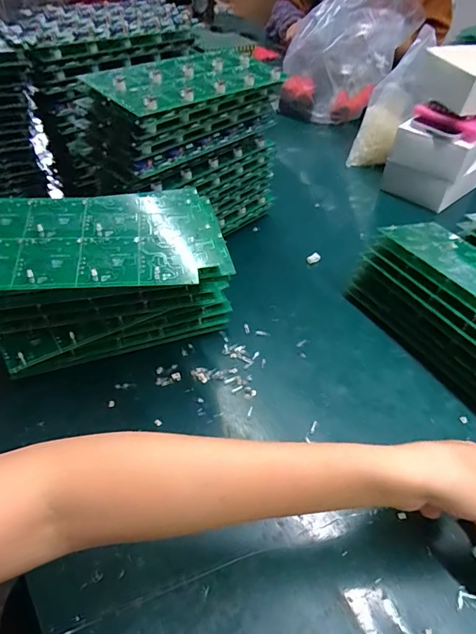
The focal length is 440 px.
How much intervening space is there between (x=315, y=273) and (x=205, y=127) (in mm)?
231

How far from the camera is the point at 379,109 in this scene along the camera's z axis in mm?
788

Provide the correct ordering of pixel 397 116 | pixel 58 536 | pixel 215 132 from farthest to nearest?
pixel 397 116
pixel 215 132
pixel 58 536

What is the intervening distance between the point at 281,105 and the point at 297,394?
816 mm

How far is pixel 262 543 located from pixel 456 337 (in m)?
0.277

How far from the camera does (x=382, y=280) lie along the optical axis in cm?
52.2

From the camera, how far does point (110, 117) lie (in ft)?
1.523

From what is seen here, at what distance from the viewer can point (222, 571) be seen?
32.0 cm

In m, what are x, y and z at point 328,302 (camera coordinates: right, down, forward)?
(0.114, -0.017, 0.551)

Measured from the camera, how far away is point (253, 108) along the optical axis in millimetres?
548

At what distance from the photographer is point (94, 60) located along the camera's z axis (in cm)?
56.0

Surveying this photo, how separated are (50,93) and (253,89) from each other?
0.261 meters

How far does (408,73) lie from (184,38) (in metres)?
0.390

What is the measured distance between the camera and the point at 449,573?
32.5cm

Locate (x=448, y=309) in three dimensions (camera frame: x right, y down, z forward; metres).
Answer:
(0.214, -0.007, 0.446)

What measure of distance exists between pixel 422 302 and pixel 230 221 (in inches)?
11.43

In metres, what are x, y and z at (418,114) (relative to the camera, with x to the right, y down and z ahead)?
(0.282, -0.316, 0.698)

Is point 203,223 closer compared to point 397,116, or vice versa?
point 203,223

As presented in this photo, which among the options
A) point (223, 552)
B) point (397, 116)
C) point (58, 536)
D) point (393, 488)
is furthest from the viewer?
point (397, 116)

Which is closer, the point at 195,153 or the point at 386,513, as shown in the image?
the point at 386,513

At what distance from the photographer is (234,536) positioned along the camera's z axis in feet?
1.113

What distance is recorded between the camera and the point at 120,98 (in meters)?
0.439

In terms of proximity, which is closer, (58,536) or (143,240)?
(58,536)
